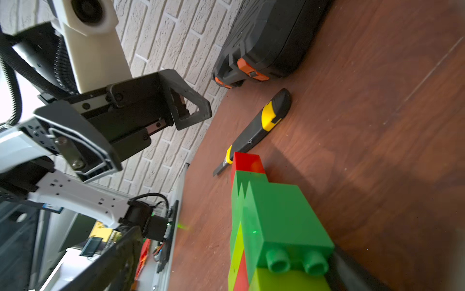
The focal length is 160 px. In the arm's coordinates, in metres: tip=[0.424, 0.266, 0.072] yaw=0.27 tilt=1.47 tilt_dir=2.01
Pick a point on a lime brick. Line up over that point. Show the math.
Lime brick: at (313, 282)
Going straight down, the gripper lands at: (300, 258)
Offset right in the image ≈ 0.030 m
Offset up in the image ≈ -0.024 m
Image right, in the arm's axes = (cos(yaw), sin(yaw)) = (cos(0.27), sin(0.27)) = (0.964, 0.267)
Image up, in the arm's axes = (-sin(yaw), cos(yaw)) = (-0.267, 0.964)
Move = offset right × image right + offset up × image up = 0.030 × (0.964, 0.267) + (-0.024) × (-0.267, 0.964) = (0.035, -0.015) m
Target = tip + move = (0.424, 0.266) + (0.035, -0.015) = (0.459, 0.251) m
Distance to move = √(0.035² + (-0.015)²) = 0.038 m
Already lined up (within 0.02 m)? 0.038 ≥ 0.02, so no
